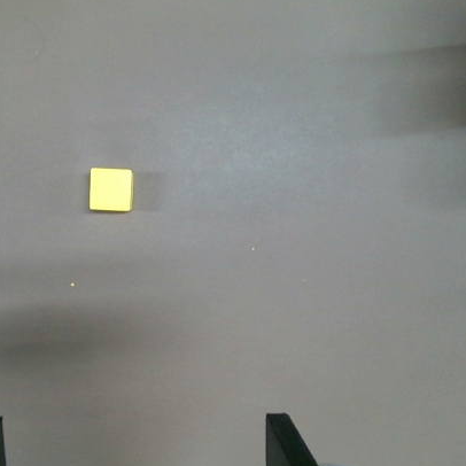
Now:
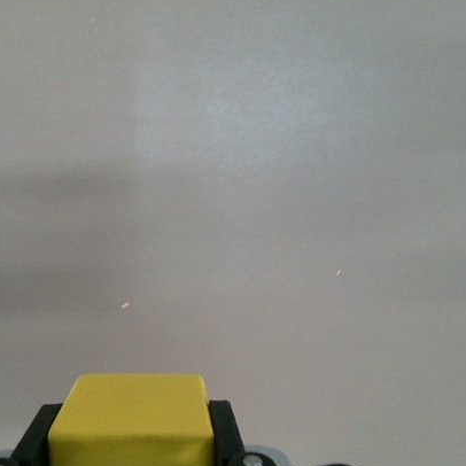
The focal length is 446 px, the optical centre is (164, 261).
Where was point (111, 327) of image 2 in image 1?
[62, 308]
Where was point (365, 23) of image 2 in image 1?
[256, 49]
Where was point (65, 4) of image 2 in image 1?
[19, 43]
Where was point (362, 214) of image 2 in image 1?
[269, 202]
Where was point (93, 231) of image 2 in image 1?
[44, 223]
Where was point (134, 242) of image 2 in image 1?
[79, 232]
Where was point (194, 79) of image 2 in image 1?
[122, 97]
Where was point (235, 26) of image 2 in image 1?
[153, 55]
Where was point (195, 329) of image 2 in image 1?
[135, 308]
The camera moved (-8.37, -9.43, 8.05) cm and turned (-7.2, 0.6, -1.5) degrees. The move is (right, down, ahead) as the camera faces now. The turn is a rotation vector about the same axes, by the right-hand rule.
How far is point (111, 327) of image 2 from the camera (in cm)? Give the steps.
Same point in image 1: (62, 308)
Lens distortion: small
With the camera's turn undone = (62, 308) rotated by (7.2, -0.6, 1.5) degrees = (57, 249)
Disparity in y = 249 - 327 = -78 px
Pixels from centre = 249 - 261 = -12 px
Depth = (focal length * move down - pixels from centre * move ahead) / disparity = (446 * (-9.43) - (-12) * 8.05) / (-78) = (-4205.78 - (-96.6)) / (-78) = -4109.18 / (-78) = 52.7 cm
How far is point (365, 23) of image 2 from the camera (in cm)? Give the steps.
Same point in image 1: (256, 49)
Lens distortion: small
With the camera's turn undone = (256, 49) rotated by (7.2, -0.6, 1.5) degrees = (264, -21)
Disparity in x = 264 - 365 = -101 px
Pixels from centre = 264 - 164 = 100 px
Depth = (focal length * move right - pixels from centre * move ahead) / disparity = (446 * (-8.37) - 100 * 8.05) / (-101) = (-3733.02 - 805) / (-101) = -4538.02 / (-101) = 44.9 cm
